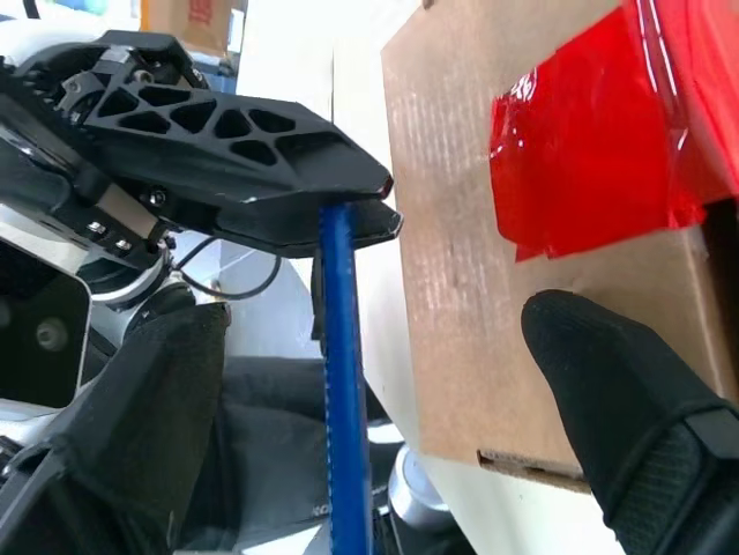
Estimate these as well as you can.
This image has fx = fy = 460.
The 3D distance between the red tape at pixel 589,174 and pixel 54,458 comes to 0.106 m.
Seen from the camera, the red tape at pixel 589,174 lies at a depth of 0.098 m.
The distance from the camera to pixel 17,370 is 0.117 m.
Of the two, pixel 498,145 and pixel 135,429, the one nearest the camera is pixel 135,429.
Between pixel 54,458 and pixel 162,305, the one closer to the camera is pixel 54,458.
Looking through the camera, pixel 344,391 is about 0.091 m away.
In this image, the depth of pixel 71,333 is roughly 0.133 m.
